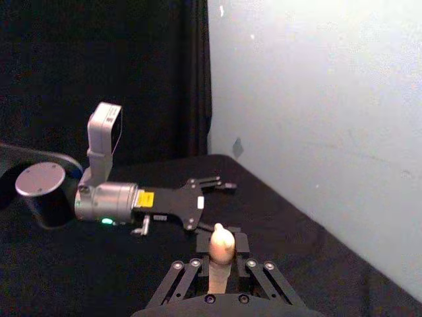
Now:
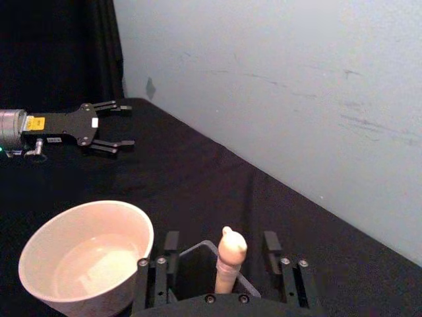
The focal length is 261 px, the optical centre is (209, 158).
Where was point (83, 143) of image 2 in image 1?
[189, 227]
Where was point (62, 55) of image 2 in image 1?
[159, 110]
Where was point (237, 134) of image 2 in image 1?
[343, 216]
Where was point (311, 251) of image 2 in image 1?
out of view
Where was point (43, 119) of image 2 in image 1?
[152, 194]
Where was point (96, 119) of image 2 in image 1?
[202, 198]
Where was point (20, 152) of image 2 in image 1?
[124, 223]
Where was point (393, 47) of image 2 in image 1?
out of view
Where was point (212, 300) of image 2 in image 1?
on the gripper
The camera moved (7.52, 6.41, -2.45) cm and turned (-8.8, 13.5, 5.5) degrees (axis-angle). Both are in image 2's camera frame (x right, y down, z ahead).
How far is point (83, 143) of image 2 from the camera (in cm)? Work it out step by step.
In image 1: (189, 227)
Lens distortion: small
With the camera's turn undone = (189, 227) rotated by (8.8, -13.5, -5.5) degrees = (131, 192)
Shift in y = 192 − 143 = 49 px
Pixels from centre = 192 − 158 = 34 px
Depth = (focal length × move down − pixels from centre × move ahead) / shift = (261 × 6.41 − 34 × (-2.45)) / 49 = (1673.01 − (-83.3)) / 49 = 1756.31 / 49 = 35.8 cm
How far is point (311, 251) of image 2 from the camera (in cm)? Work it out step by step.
In image 1: out of view, so can't triangulate
Depth ≈ 36.3 cm
